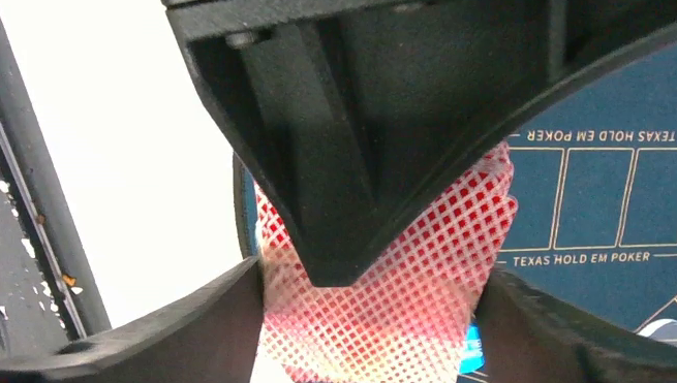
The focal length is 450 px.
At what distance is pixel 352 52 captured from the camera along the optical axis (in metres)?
0.088

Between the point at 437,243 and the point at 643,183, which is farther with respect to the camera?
the point at 643,183

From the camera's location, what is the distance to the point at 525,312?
3.48 inches

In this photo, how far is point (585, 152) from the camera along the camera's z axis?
353mm

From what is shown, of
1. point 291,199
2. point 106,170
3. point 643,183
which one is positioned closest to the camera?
point 291,199

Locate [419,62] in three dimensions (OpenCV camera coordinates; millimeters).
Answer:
(15, -25, 85)

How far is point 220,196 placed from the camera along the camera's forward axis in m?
0.350

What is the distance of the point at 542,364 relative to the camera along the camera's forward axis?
7.7 cm

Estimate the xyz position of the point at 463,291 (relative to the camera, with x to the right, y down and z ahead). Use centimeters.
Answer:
(3.6, 2.9, 12.4)

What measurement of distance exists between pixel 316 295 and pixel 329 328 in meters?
0.012

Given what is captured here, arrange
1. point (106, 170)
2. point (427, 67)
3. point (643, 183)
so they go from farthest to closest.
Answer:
1. point (643, 183)
2. point (106, 170)
3. point (427, 67)

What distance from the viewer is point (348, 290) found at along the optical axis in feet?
0.426

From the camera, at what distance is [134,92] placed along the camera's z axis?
1.073 ft

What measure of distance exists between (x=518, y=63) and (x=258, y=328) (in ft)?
0.324

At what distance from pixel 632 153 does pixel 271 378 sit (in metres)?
0.365

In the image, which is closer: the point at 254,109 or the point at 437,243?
the point at 254,109

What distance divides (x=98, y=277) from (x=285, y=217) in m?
0.313

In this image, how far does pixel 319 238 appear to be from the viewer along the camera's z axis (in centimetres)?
11.6

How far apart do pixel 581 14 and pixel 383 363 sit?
10.9 centimetres

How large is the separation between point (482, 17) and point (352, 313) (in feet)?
0.291

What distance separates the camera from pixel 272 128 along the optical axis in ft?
0.327

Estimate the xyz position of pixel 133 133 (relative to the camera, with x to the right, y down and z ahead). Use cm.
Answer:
(-14.7, -4.1, 33.4)

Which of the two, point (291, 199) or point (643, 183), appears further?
point (643, 183)
